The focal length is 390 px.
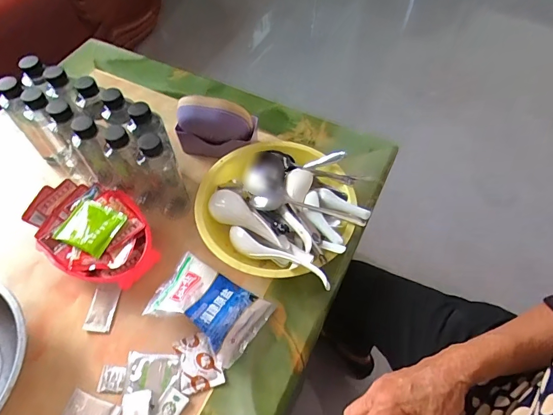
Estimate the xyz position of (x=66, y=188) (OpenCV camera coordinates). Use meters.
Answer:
(-0.348, -0.031, 0.646)

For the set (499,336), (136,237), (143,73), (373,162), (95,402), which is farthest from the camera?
(143,73)

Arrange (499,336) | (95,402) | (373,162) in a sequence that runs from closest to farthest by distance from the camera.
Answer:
1. (499,336)
2. (95,402)
3. (373,162)

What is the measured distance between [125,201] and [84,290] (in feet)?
0.507

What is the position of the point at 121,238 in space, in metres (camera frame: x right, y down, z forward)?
(-0.242, 0.048, 0.610)

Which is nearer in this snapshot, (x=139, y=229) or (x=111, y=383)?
(x=111, y=383)

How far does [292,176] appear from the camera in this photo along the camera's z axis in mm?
672

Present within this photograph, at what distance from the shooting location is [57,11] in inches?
49.24

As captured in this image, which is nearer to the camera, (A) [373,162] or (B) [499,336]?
(B) [499,336]

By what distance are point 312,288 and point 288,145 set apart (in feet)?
0.823

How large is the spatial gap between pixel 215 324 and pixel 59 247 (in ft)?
0.899

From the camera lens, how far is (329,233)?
59.1cm

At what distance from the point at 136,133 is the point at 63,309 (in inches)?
11.46

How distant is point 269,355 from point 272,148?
34.0 centimetres

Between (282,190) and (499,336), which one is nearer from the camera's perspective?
(499,336)

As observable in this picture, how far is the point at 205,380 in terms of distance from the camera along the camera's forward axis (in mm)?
542

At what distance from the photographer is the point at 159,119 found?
62.5 cm

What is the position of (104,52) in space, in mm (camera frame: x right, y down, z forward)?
(-394, -355, 894)

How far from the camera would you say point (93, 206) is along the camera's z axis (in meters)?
0.629

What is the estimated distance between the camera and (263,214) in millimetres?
611

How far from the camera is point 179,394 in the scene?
529mm

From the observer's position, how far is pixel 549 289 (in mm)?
1371

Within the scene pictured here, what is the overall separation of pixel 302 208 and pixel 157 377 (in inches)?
12.59
